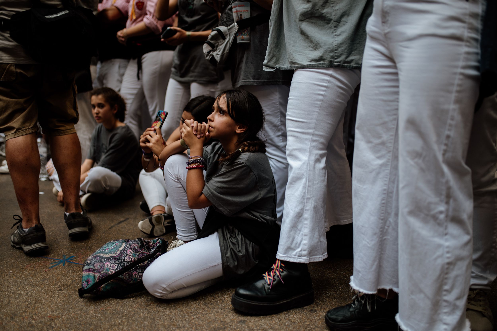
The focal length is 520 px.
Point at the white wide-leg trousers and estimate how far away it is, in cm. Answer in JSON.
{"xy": [316, 161], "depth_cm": 177.1}
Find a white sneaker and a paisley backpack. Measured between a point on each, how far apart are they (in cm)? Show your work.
White sneaker: at (157, 225), depth ≈ 249.0 cm
Paisley backpack: at (119, 267), depth ≈ 190.1 cm
Difference in the image plane ≈ 9.1 cm
Depth difference = 249.0 − 190.1 = 58.9 cm
Total distance = √(difference in the image plane² + depth difference²) = √(9.1² + 58.9²) = 59.6 cm
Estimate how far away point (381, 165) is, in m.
1.562
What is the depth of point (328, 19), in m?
1.765
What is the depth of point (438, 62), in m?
1.379
